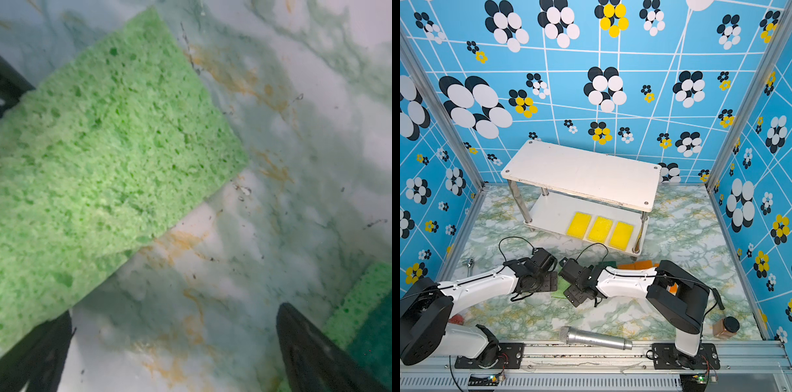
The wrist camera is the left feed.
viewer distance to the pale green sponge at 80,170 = 79 mm
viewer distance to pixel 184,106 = 97 mm
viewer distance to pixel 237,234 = 113 mm
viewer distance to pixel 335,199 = 123 mm
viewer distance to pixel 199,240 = 109 mm
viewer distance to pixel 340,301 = 125 mm
